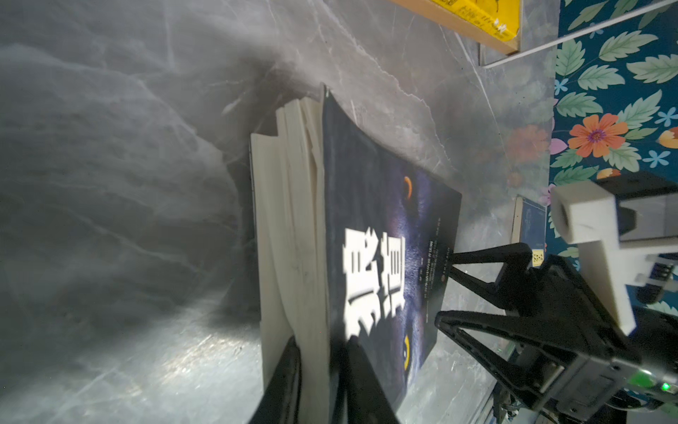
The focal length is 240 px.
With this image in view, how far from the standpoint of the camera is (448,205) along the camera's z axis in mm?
247

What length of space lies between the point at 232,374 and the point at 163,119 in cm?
12.1

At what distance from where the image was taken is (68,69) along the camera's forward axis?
82 mm

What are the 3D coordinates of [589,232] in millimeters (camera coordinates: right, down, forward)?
(162, 10, 145)

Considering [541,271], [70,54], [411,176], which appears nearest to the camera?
[70,54]

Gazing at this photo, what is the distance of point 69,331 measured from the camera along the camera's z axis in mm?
87

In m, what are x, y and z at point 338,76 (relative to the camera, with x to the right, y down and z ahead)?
(0.009, -0.084, 0.154)

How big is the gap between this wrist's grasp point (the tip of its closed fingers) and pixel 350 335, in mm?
12

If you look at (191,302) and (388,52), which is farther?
(388,52)

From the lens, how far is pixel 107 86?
0.288 feet

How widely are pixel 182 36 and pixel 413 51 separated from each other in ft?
0.58

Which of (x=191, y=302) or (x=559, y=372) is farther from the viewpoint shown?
(x=559, y=372)

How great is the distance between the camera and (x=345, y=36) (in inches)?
6.06

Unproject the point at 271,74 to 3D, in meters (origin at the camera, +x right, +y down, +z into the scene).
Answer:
(-0.029, -0.070, 0.126)

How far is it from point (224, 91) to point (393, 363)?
0.587 ft

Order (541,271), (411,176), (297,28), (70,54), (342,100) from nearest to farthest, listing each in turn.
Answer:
(70,54) → (297,28) → (342,100) → (411,176) → (541,271)

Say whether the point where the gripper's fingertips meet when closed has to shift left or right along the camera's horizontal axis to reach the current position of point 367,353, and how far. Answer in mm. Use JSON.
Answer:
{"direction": "right", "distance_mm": 22}

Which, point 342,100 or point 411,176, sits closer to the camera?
point 342,100

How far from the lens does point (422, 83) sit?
0.21m

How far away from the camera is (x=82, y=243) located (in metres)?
0.09

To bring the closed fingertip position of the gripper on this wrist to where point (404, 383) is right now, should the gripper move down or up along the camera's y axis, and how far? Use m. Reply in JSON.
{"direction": "down", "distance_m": 0.074}

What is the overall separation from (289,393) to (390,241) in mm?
98

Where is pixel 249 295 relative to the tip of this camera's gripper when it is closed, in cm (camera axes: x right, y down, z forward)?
(-4.0, -1.0, 3.5)

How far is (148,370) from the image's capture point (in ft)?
0.34

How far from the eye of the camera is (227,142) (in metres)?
0.12

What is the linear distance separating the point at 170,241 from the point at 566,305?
25.0cm

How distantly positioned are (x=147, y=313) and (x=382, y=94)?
190mm
